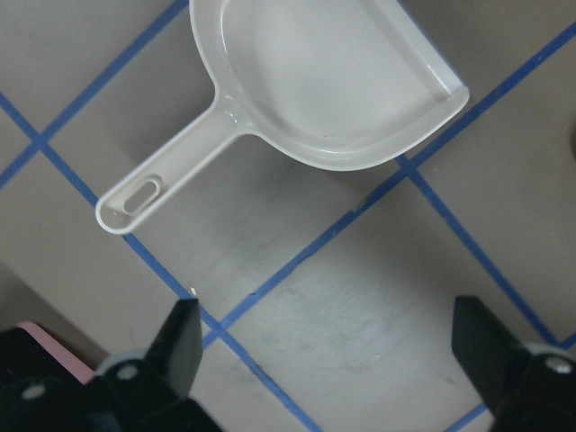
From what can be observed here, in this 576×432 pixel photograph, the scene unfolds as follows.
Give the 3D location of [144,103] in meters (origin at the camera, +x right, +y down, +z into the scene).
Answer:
(-0.138, -0.105, 0.390)

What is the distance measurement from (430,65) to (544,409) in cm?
33.2

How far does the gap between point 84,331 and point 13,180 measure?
159mm

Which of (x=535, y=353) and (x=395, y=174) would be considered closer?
(x=535, y=353)

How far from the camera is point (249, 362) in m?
0.407

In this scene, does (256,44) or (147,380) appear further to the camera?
(256,44)

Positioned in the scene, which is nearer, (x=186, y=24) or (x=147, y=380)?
(x=147, y=380)

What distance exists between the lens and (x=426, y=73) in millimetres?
365

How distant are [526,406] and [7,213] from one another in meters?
0.447

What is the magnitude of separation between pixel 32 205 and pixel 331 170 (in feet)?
0.940

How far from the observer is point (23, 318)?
0.404m

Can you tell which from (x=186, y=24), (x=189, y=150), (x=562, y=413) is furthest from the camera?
(x=186, y=24)

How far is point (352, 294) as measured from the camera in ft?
1.321

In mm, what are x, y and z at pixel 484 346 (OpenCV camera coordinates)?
(57, 38, 122)

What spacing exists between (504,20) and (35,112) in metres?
0.446

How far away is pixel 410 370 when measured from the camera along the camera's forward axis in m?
0.407

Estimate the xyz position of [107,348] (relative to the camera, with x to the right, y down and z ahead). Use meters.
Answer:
(-0.180, 0.131, 0.406)

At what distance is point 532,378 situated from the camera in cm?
9.6

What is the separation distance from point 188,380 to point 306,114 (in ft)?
0.929

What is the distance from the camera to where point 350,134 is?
0.369m

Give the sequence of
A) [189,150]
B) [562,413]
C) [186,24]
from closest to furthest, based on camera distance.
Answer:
[562,413] → [189,150] → [186,24]

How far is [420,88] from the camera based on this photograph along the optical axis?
366 mm

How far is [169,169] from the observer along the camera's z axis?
36.0 centimetres
